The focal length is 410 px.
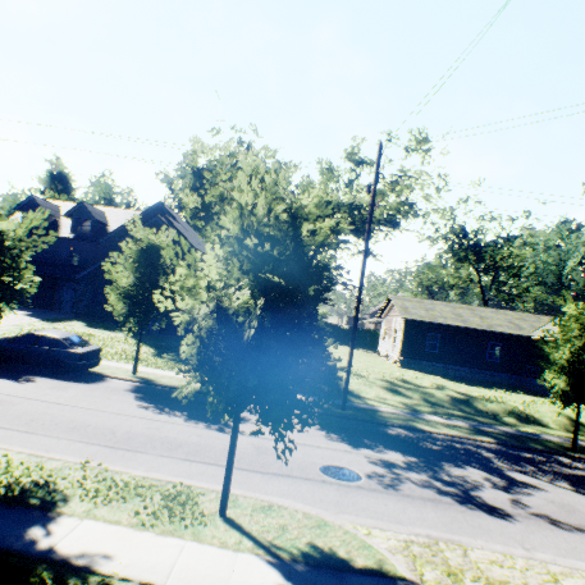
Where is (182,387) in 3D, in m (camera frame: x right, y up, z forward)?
(-1.79, -1.54, 6.48)

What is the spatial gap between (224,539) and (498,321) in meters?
35.6

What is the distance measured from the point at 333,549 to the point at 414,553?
157cm

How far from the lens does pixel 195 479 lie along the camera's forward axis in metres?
8.99

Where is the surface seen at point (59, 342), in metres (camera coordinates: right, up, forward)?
(-9.88, -2.13, 16.69)

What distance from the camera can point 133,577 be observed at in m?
5.39

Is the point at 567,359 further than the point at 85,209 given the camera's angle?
No

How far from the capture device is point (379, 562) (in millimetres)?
6836

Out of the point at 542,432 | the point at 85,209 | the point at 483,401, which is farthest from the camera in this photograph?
the point at 85,209

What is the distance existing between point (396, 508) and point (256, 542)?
384 centimetres

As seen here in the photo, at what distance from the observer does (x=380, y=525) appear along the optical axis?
831 cm

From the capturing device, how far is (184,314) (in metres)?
6.99

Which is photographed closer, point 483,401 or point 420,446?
point 420,446

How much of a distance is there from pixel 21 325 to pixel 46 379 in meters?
14.6

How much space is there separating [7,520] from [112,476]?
211cm

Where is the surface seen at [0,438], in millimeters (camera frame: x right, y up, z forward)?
(-7032, -3521, 9349)

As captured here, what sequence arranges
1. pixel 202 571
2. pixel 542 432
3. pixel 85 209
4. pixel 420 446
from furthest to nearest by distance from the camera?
pixel 85 209
pixel 542 432
pixel 420 446
pixel 202 571

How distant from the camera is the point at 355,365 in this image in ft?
103

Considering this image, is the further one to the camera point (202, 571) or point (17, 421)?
point (17, 421)

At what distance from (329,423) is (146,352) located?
20.7 m

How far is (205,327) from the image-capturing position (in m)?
6.81

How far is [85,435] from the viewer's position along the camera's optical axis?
34.1ft

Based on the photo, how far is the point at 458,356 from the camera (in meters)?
35.6
